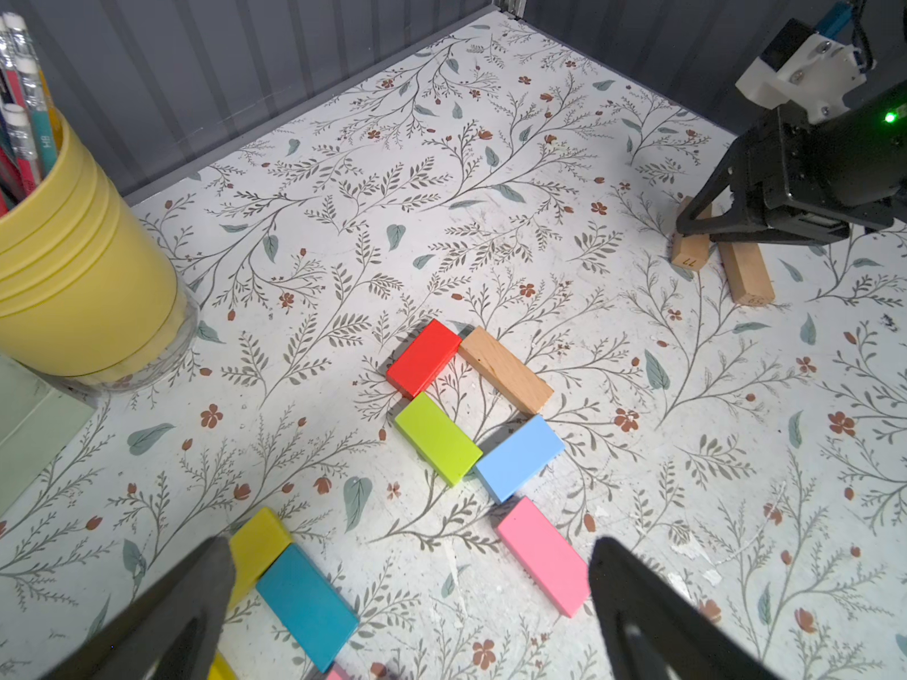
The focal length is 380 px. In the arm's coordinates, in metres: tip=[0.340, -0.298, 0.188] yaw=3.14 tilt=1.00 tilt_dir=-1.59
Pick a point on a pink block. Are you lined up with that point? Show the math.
Pink block: pixel (528, 532)
Where the gripper would land if lowered vertically: (404, 568)
Offset right in the image ≈ 0.079 m
Offset up in the image ≈ 0.017 m
Image right, in the arm's axes = (cos(yaw), sin(yaw)) = (cos(3.14), sin(3.14)) = (-1.000, 0.002)
Image up, in the arm's axes = (-sin(yaw), cos(yaw)) = (-0.002, -1.000)
Move = offset right × image right + offset up × image up = 0.079 × (-1.000, 0.002) + 0.017 × (-0.002, -1.000) = (-0.079, -0.017) m
Goal = tip + move = (0.340, -0.298) + (-0.079, -0.017) = (0.261, -0.315) m
Distance to move = √((-0.079)² + (-0.017)²) = 0.081 m
Lined up (within 0.02 m)? 0.081 ≥ 0.02, so no
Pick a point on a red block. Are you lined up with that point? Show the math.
Red block: pixel (433, 348)
Where the gripper would land if lowered vertically: (404, 568)
Offset right in the image ≈ 0.023 m
Offset up in the image ≈ 0.140 m
Image right, in the arm's axes = (cos(yaw), sin(yaw)) = (cos(3.14), sin(3.14)) = (-1.000, 0.002)
Image up, in the arm's axes = (-sin(yaw), cos(yaw)) = (-0.002, -1.000)
Move = offset right × image right + offset up × image up = 0.023 × (-1.000, 0.002) + 0.140 × (-0.002, -1.000) = (-0.023, -0.140) m
Goal = tip + move = (0.340, -0.298) + (-0.023, -0.140) = (0.317, -0.438) m
Distance to move = √((-0.023)² + (-0.140)²) = 0.142 m
Lined up (within 0.02 m)? 0.142 ≥ 0.02, so no
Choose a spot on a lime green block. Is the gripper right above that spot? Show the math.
Lime green block: pixel (449, 449)
Where the gripper would land if lowered vertically: (404, 568)
Offset right in the image ≈ 0.031 m
Offset up in the image ≈ 0.066 m
Image right, in the arm's axes = (cos(yaw), sin(yaw)) = (cos(3.14), sin(3.14)) = (-1.000, 0.002)
Image up, in the arm's axes = (-sin(yaw), cos(yaw)) = (-0.002, -1.000)
Move = offset right × image right + offset up × image up = 0.031 × (-1.000, 0.002) + 0.066 × (-0.002, -1.000) = (-0.031, -0.066) m
Goal = tip + move = (0.340, -0.298) + (-0.031, -0.066) = (0.309, -0.364) m
Distance to move = √((-0.031)² + (-0.066)²) = 0.073 m
Lined up (within 0.02 m)? 0.073 ≥ 0.02, so no
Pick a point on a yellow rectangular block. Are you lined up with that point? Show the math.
Yellow rectangular block: pixel (259, 542)
Where the gripper would land if lowered vertically: (404, 568)
Offset right in the image ≈ -0.091 m
Offset up in the image ≈ 0.013 m
Image right, in the arm's axes = (cos(yaw), sin(yaw)) = (cos(3.14), sin(3.14)) = (-1.000, 0.002)
Image up, in the arm's axes = (-sin(yaw), cos(yaw)) = (-0.002, -1.000)
Move = offset right × image right + offset up × image up = -0.091 × (-1.000, 0.002) + 0.013 × (-0.002, -1.000) = (0.091, -0.013) m
Goal = tip + move = (0.340, -0.298) + (0.091, -0.013) = (0.431, -0.311) m
Distance to move = √(0.091² + (-0.013)²) = 0.092 m
Lined up (within 0.02 m)? 0.092 ≥ 0.02, so no
